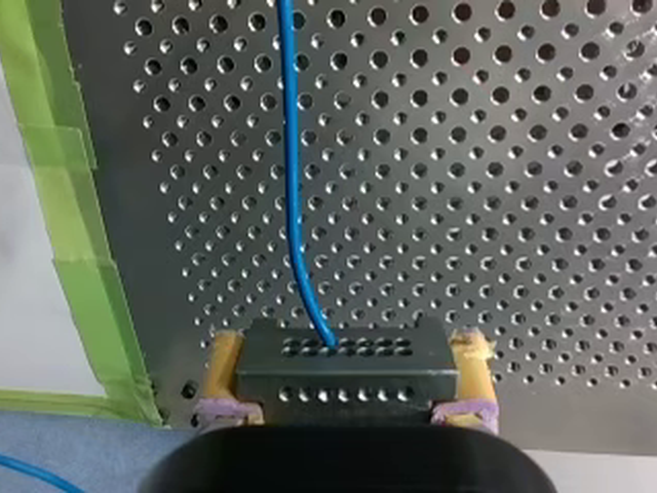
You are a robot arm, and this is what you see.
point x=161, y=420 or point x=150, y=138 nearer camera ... Point x=150, y=138
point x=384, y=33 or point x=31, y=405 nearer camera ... Point x=384, y=33
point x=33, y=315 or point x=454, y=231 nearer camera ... Point x=454, y=231
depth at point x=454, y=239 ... 0.359 m
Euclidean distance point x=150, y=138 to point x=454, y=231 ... 0.182 m
